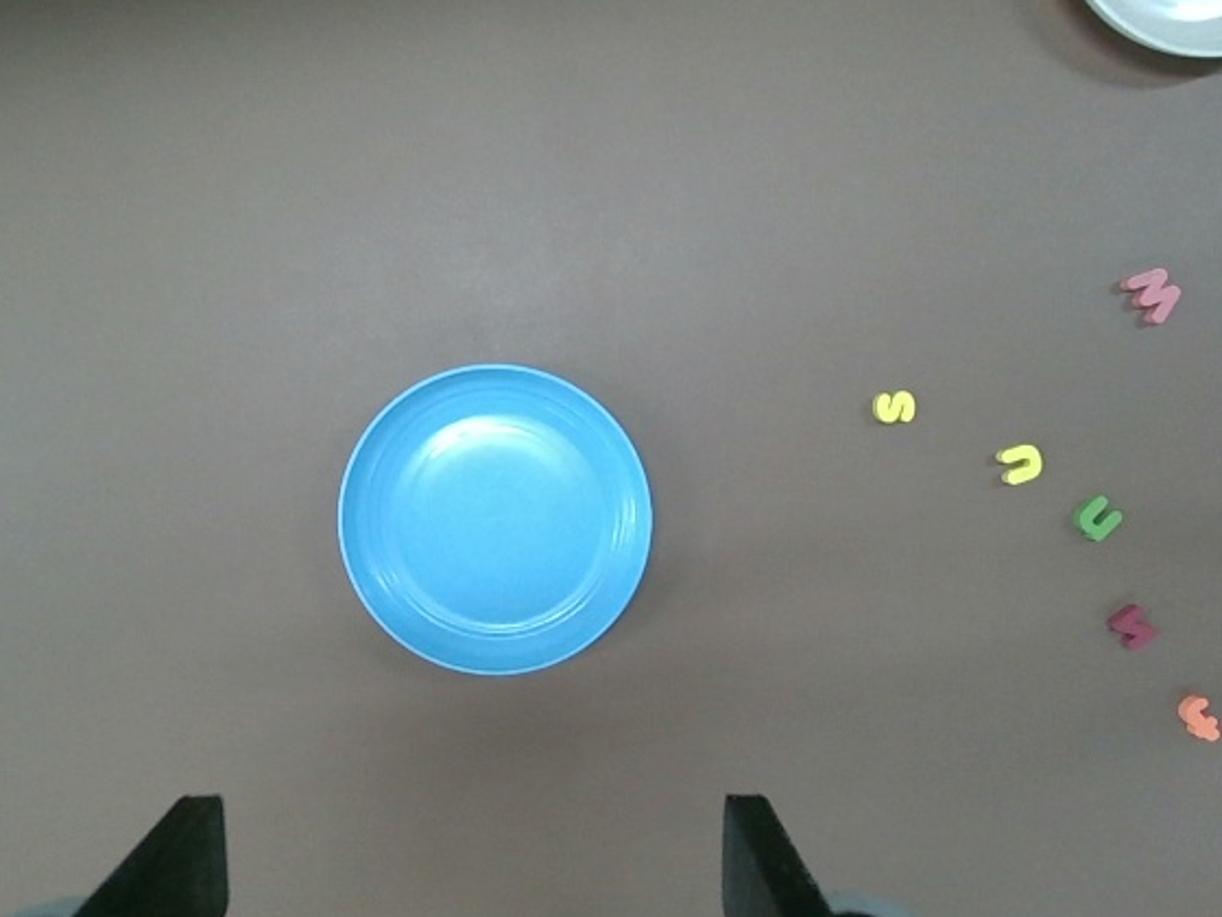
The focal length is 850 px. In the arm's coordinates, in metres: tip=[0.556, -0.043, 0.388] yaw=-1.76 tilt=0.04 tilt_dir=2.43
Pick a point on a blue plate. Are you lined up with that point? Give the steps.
Blue plate: pixel (496, 494)
Spot straight below the gripper: (526, 518)
Error right in the image ≈ -0.019 m
Error up in the image ≈ 0.016 m
Image right, in the arm's axes = (cos(yaw), sin(yaw)) = (cos(-1.76), sin(-1.76)) = (-0.188, -0.982)
Image up, in the arm's axes = (-sin(yaw), cos(yaw)) = (0.982, -0.188)
Move = error right · image right + error up · image up = -0.019 · (-0.188, -0.982) + 0.016 · (0.982, -0.188) = (0.019, 0.016) m
Target = tip + move = (0.556, -0.043) + (0.019, 0.016) = (0.575, -0.027) m
Length of the move = √(0.019² + 0.016²) = 0.025 m
Lined up (within 0.02 m)? 0.025 ≥ 0.02, so no
